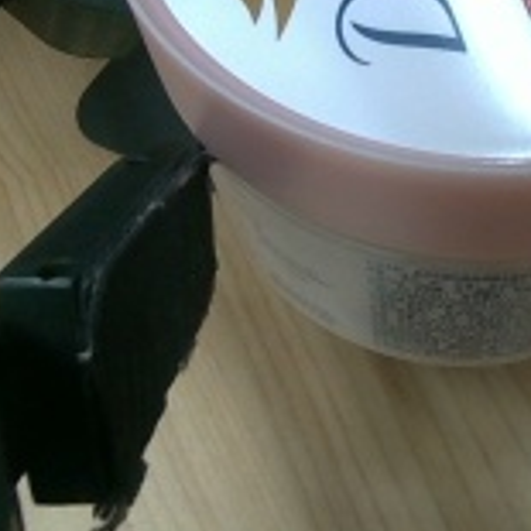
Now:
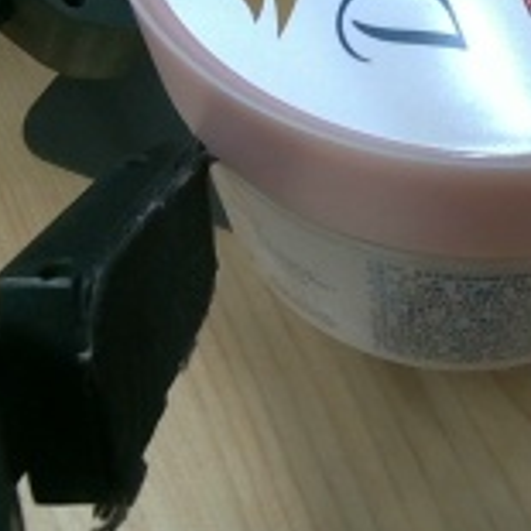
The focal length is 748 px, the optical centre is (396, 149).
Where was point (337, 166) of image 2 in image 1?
moved
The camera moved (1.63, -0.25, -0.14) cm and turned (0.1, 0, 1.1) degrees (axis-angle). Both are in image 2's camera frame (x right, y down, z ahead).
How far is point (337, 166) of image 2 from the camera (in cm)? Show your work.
In image 1: it moved, so can't triangulate
Depth by eye ≈ 6.7 cm
